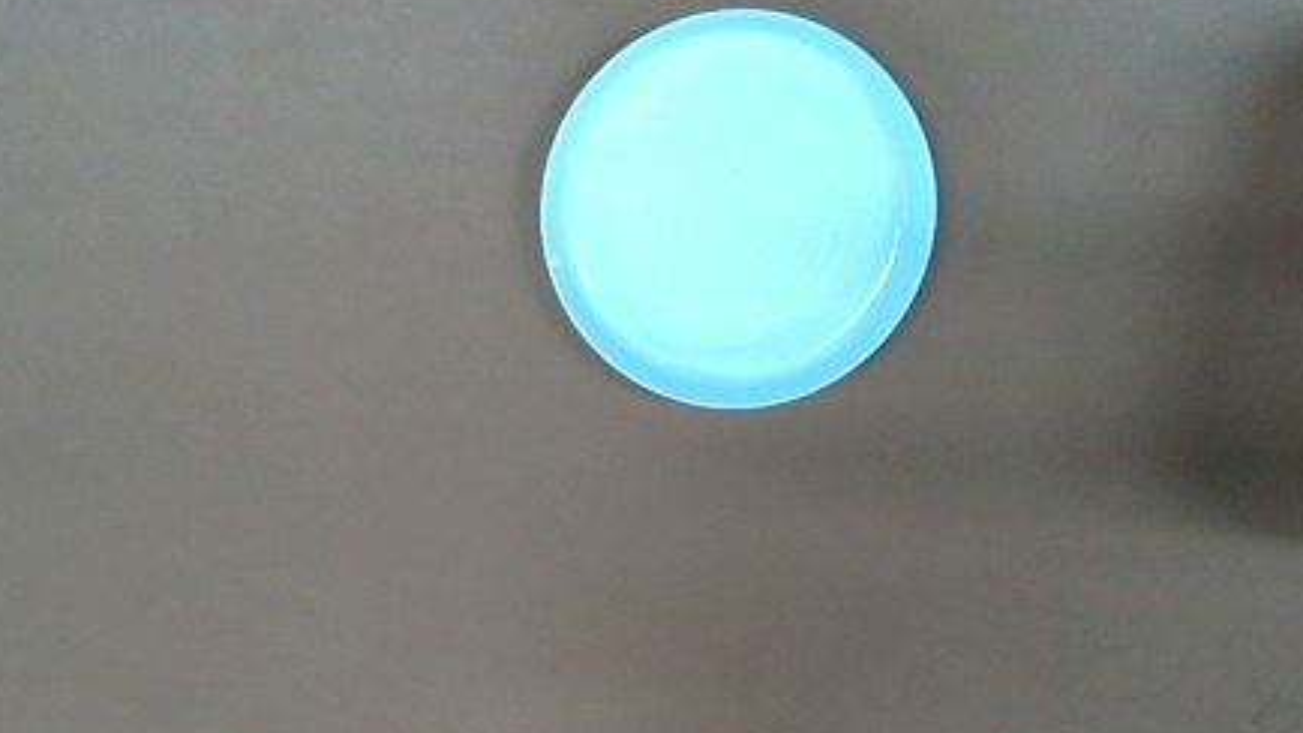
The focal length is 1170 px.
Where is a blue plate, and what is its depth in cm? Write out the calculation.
Location: (740, 178)
Edges: (738, 10), (738, 407)
Size in the image = 407 − 10 = 397 px
Physical size ≈ 18.5 cm
Depth = focal length × physical size ÷ size in the image = 1170 × 18.5 ÷ 397 = 54.5 cm
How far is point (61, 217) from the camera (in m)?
0.58
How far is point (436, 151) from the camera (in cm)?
56.1
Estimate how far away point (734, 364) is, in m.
0.58
